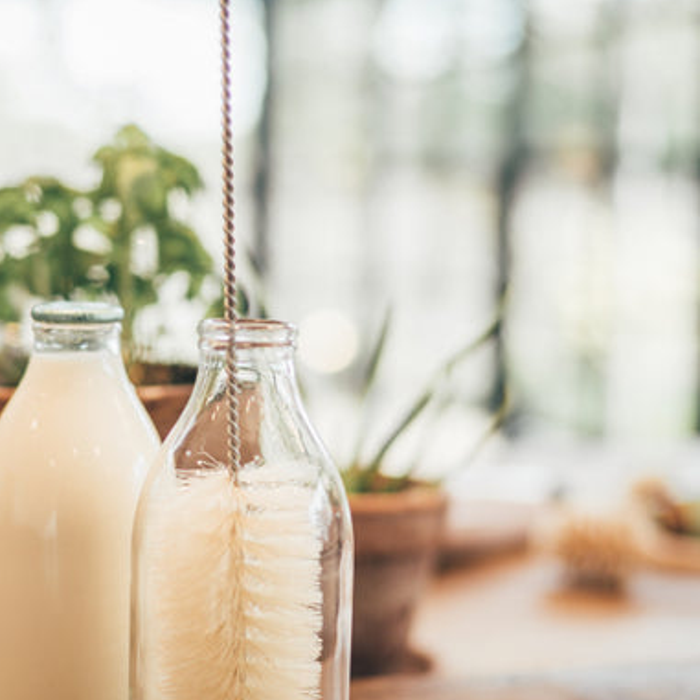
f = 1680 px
Which of the silver bottle lid and the green plant near x=79, y=243 is at the greater distance from the camera? Answer: green plant
Camera distance of the empty glass clear bottle near x=241, y=618 (millimeters)? Digits only. Answer: 606
At what distance from the camera does the spot at x=236, y=425 appear (millimeters)? Digits only. Answer: 617
Estimate the distance between the camera and the spot at x=405, y=504. Give it in millimeters. Digits only. Answer: 897
How far from the camera would you say the white brush bristle is (millimeters)? Digits only. Answer: 607
Under 440mm from the camera, the spot at x=8, y=588? Answer: Nope
